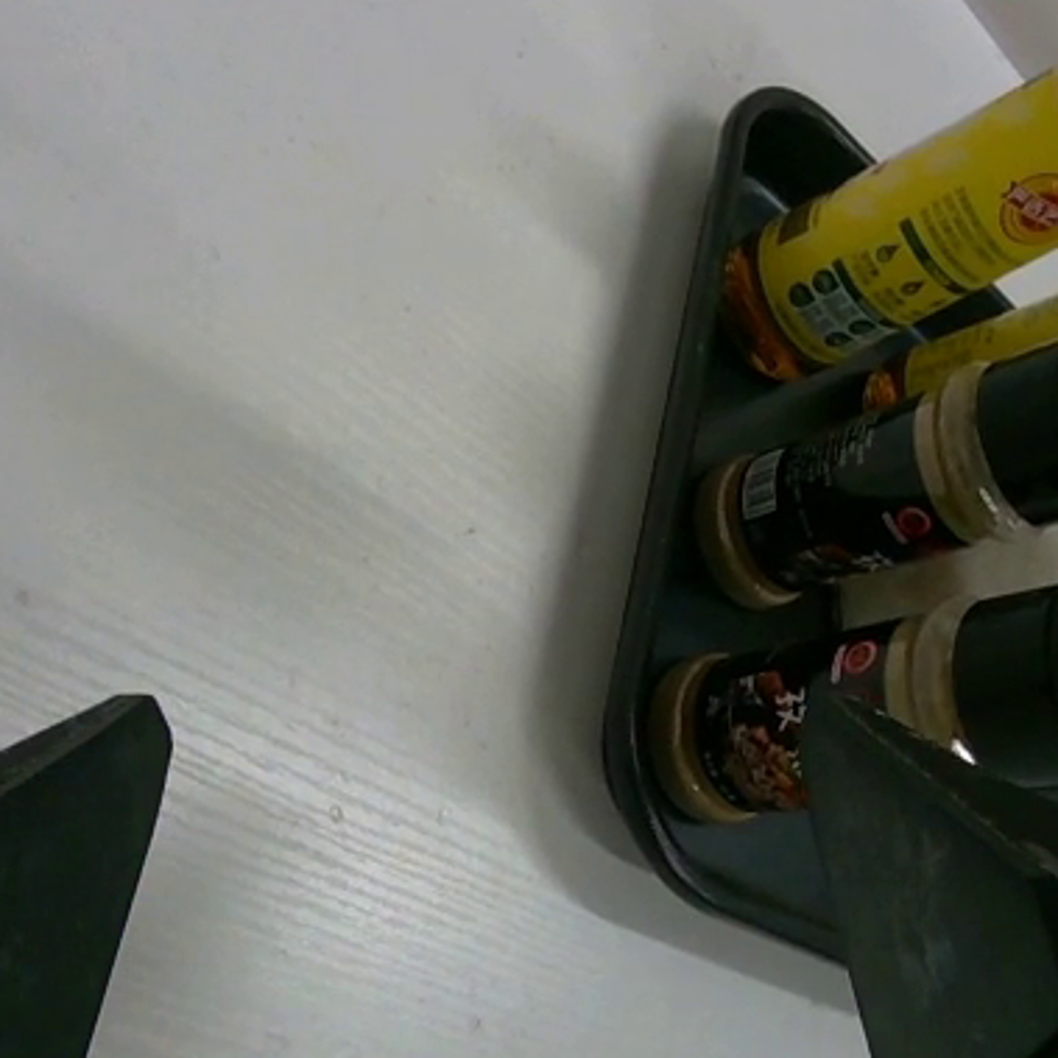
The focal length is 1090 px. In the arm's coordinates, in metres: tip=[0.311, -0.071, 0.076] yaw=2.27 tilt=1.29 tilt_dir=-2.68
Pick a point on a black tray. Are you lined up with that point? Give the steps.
Black tray: at (696, 623)
Where the gripper would land if it went straight down: (262, 779)
Offset right in the picture ≈ 0.113 m
Offset up in the picture ≈ 0.050 m
Picture right, in the arm's axes = (cos(yaw), sin(yaw)) = (cos(2.27), sin(2.27)) = (-0.644, 0.765)
Picture up, in the arm's axes = (-sin(yaw), cos(yaw)) = (-0.765, -0.644)
Move = offset right × picture right + offset up × picture up = 0.113 × (-0.644, 0.765) + 0.050 × (-0.765, -0.644) = (-0.111, 0.054) m
Target = tip + move = (0.311, -0.071) + (-0.111, 0.054) = (0.200, -0.017) m
Distance to move = √((-0.111)² + 0.054²) = 0.123 m
Lined up (within 0.02 m)? 0.123 ≥ 0.02, so no
